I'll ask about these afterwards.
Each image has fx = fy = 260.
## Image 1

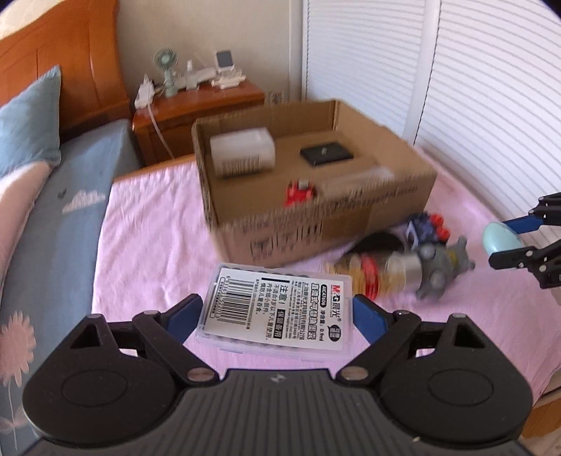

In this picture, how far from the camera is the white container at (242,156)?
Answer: 0.324 metres
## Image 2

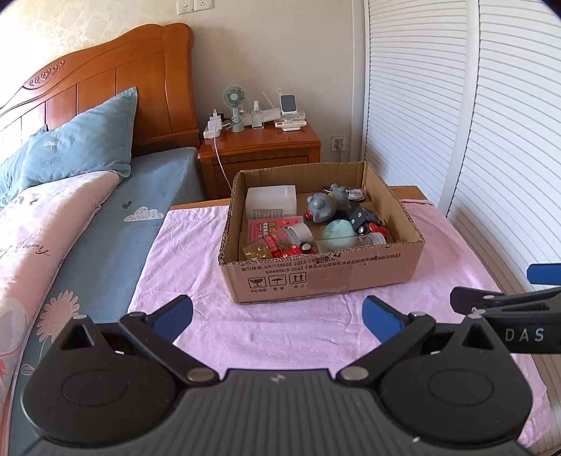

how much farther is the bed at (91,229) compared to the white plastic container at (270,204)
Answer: 0.219 metres
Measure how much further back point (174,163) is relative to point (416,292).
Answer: 0.598 metres
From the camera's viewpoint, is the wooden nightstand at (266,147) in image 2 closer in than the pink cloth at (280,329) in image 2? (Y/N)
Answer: N
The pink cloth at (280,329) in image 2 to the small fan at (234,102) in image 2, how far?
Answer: 1.005 metres
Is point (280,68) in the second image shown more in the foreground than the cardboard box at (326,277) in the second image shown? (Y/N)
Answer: N
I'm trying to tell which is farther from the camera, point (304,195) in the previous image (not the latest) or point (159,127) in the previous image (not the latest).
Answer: Point (159,127) in the previous image (not the latest)
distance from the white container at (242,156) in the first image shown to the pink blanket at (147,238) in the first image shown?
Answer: 0.159 metres
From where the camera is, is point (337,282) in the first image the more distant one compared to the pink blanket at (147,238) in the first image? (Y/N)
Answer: N
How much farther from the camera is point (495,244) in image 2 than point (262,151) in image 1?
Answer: 0.132 metres
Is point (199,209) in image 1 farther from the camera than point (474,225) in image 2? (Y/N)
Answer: N
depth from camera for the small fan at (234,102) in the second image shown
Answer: 1.009 metres
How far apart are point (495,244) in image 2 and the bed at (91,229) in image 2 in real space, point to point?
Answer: 1.090 metres
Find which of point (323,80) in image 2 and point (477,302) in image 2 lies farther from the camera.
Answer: Point (323,80) in image 2
